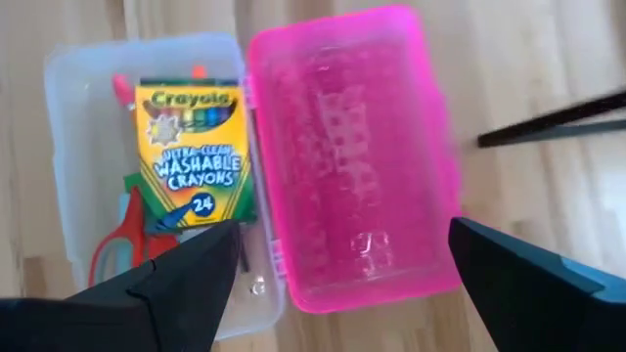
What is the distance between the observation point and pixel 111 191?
0.797ft

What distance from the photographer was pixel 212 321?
0.085m

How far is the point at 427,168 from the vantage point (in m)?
0.279

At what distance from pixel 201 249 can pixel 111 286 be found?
21 mm

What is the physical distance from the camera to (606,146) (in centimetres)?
30.9

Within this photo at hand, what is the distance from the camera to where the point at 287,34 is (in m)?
0.244

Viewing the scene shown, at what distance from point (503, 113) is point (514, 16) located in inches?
3.92

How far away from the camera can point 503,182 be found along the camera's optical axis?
291mm

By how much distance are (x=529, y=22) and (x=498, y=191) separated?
171mm

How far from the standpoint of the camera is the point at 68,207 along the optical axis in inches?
9.43

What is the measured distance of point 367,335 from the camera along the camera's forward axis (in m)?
0.264

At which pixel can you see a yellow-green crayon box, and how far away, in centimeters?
(196, 147), 21.0 centimeters

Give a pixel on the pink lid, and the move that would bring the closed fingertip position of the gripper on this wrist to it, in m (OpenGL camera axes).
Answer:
(353, 167), offset (0.021, 0.027, -0.161)

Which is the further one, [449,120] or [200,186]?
[449,120]

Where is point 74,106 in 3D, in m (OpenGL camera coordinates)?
(-0.183, 0.054, -0.236)

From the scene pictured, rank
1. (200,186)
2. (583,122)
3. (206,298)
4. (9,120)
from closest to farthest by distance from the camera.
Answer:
(206,298) → (200,186) → (9,120) → (583,122)

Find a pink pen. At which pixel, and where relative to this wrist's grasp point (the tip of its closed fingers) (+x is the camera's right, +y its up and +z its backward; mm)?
(121, 90), offset (-164, 87, -136)

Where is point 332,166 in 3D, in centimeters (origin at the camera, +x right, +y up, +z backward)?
(1.3, 1.0, -26.8)

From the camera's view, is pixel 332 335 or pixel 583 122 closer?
pixel 332 335

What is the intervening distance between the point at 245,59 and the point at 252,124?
2.14 inches
